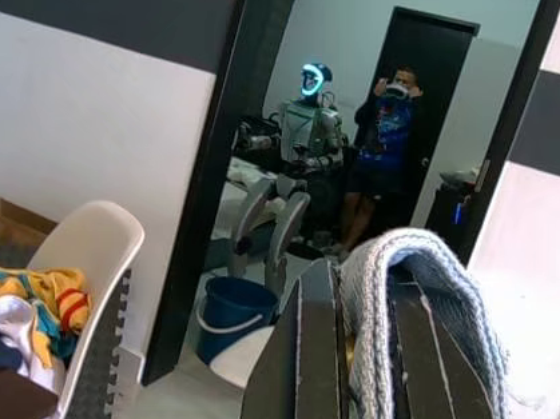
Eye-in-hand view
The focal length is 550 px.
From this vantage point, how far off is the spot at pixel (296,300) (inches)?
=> 3.4 inches from the camera.
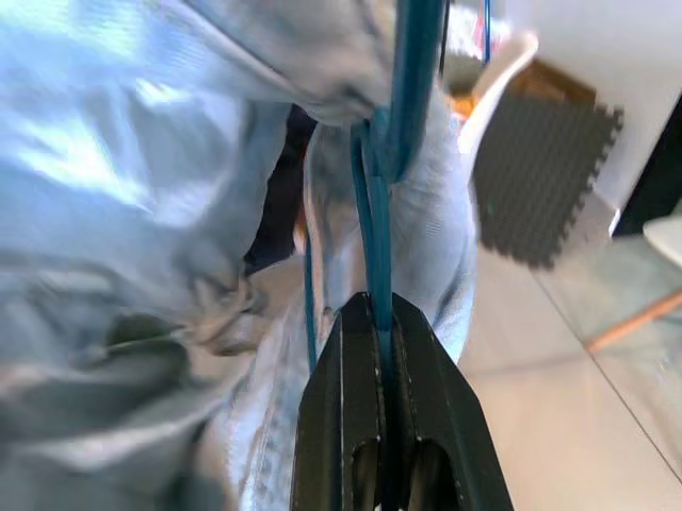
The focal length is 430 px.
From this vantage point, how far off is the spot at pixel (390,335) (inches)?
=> 3.3 inches from the camera.
